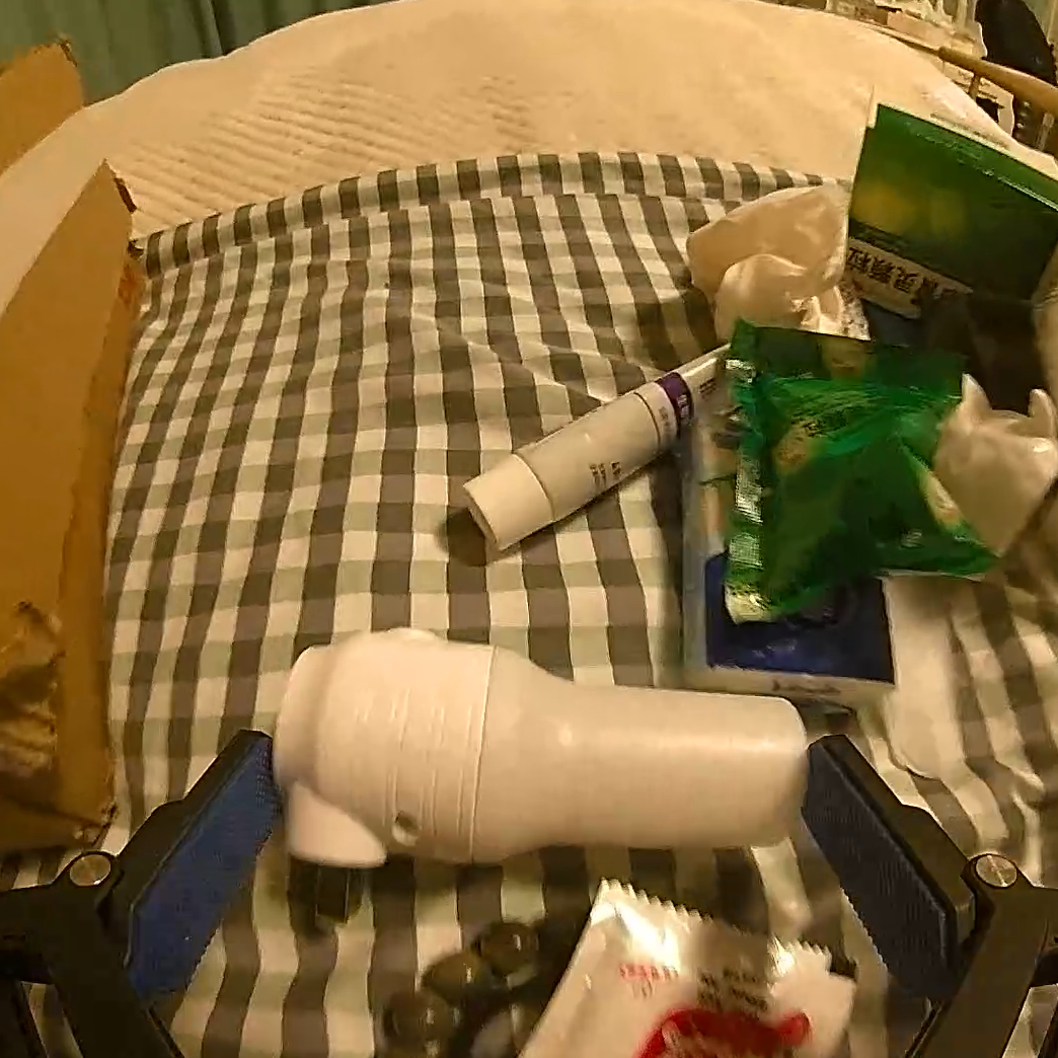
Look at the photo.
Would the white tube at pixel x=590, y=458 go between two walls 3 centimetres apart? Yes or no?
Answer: yes
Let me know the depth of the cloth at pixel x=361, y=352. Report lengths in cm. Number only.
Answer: 19.9
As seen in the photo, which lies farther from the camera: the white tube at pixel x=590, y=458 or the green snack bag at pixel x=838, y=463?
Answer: white tube
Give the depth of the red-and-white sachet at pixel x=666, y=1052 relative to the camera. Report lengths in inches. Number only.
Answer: 3.4
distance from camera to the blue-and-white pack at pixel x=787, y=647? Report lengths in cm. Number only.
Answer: 12.7
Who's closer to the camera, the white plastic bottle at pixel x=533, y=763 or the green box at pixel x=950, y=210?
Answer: white plastic bottle
